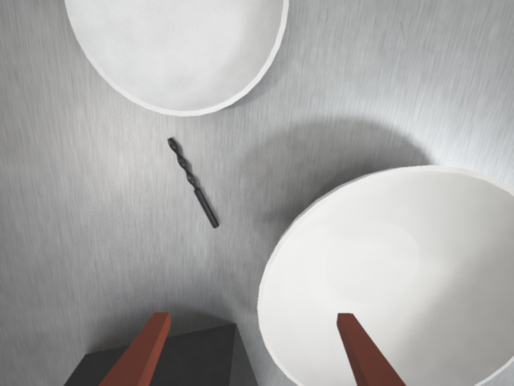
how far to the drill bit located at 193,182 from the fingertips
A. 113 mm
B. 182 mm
A. 113 mm
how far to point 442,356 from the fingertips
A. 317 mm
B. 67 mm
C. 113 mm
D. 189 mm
D. 189 mm
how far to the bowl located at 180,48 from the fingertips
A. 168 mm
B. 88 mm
A. 168 mm
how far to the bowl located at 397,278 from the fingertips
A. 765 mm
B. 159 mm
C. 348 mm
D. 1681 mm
B. 159 mm
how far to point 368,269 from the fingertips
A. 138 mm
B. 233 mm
A. 138 mm
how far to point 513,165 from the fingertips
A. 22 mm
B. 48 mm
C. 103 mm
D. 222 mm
D. 222 mm
